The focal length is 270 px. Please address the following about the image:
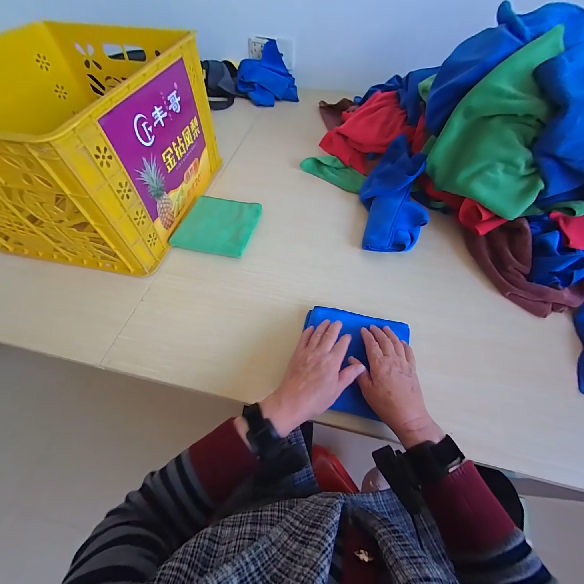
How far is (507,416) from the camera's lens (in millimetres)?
426

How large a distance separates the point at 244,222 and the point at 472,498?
23.23 inches

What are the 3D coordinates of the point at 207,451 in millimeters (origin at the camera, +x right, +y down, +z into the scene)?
(-105, 197, 329)

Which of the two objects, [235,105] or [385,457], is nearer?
[385,457]

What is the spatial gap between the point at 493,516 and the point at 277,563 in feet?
0.759

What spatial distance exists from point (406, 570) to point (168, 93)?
760 millimetres

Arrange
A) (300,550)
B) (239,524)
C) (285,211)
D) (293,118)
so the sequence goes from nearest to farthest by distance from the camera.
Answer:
1. (300,550)
2. (239,524)
3. (285,211)
4. (293,118)

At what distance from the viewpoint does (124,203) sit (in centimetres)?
46.4

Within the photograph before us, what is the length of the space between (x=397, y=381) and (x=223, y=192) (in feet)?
2.103

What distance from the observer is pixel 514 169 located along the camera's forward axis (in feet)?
1.729

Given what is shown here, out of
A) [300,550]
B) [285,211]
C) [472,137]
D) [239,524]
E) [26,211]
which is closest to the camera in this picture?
[300,550]

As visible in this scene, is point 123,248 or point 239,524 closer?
point 239,524

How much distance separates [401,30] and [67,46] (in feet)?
3.716

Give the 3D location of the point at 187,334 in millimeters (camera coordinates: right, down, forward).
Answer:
(-199, 80, 503)

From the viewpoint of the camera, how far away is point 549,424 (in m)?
0.415

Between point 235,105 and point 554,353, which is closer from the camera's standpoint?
point 554,353

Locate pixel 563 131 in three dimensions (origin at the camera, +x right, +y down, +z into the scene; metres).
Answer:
(0.455, -0.269, 0.446)

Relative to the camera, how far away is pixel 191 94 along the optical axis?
2.004ft

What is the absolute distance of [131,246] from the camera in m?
0.502

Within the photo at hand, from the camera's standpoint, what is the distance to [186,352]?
49.1 cm

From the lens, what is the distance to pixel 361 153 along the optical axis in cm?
79.5

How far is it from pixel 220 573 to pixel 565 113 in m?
0.734

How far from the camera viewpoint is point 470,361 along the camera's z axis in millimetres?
473
